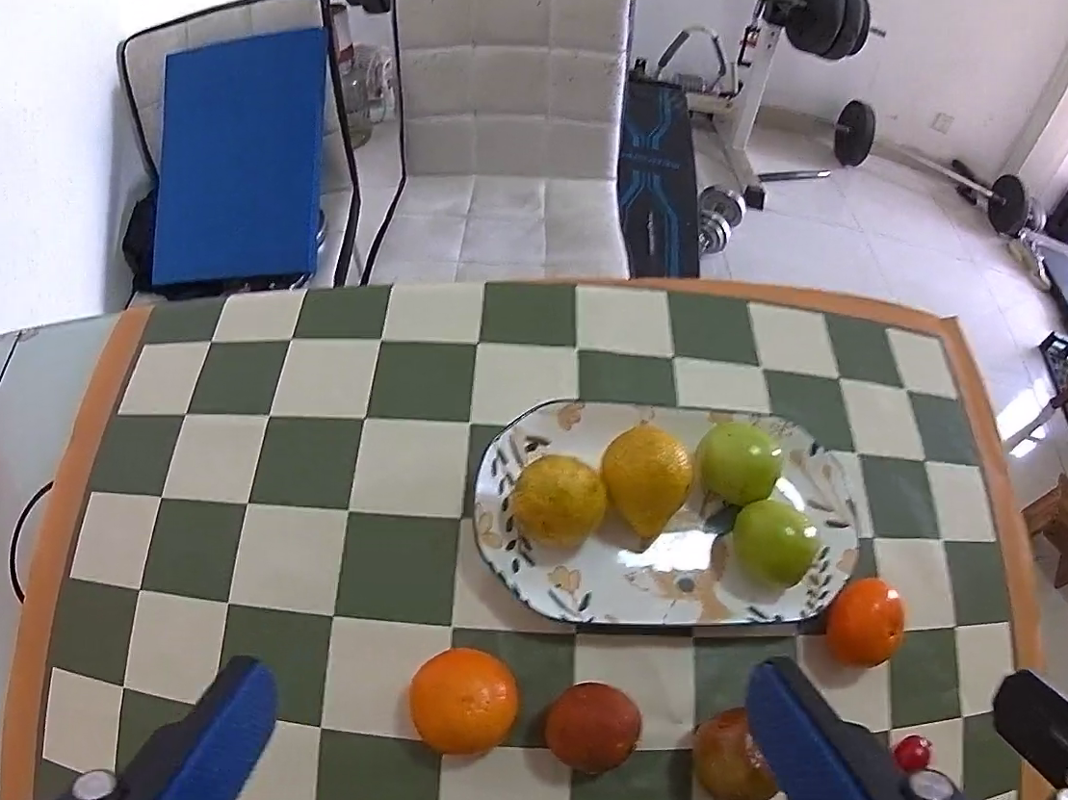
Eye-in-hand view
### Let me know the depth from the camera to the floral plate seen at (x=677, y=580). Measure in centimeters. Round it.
About 38cm.

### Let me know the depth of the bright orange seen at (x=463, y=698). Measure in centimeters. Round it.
About 31cm.

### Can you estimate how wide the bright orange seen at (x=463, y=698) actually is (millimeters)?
61mm, roughly.

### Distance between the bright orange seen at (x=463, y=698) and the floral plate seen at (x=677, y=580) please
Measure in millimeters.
162mm or so.

